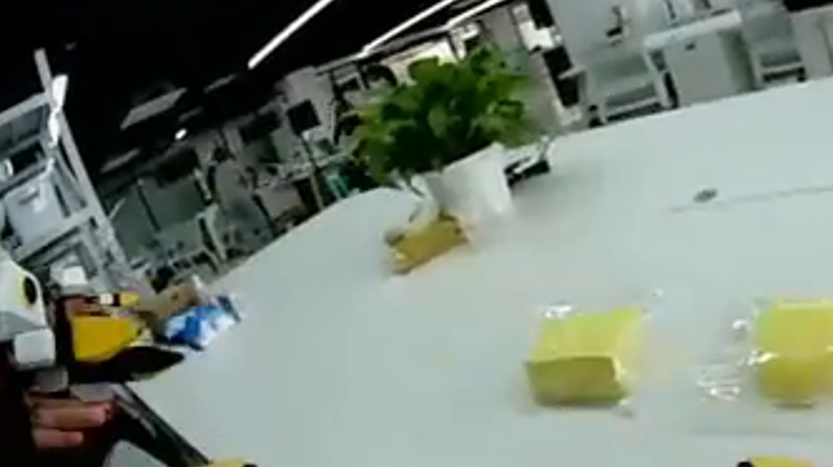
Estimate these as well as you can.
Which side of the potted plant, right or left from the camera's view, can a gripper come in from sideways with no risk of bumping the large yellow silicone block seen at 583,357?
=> left
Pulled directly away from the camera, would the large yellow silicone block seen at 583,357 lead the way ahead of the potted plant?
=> no
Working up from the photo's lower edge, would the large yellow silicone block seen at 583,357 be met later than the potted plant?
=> no
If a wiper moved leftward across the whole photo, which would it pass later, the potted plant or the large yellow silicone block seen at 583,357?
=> the potted plant
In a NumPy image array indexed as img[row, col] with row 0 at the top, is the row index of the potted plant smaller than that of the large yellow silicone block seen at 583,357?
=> yes
